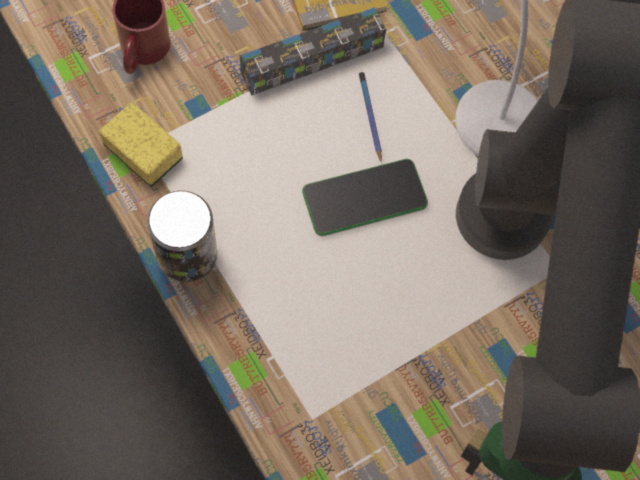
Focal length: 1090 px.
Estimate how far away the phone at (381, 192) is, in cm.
137.9
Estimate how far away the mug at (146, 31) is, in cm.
136.8
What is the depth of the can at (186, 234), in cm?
120.9
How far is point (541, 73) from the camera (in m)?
1.438
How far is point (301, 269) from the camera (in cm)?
132.1
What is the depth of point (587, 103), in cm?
84.3
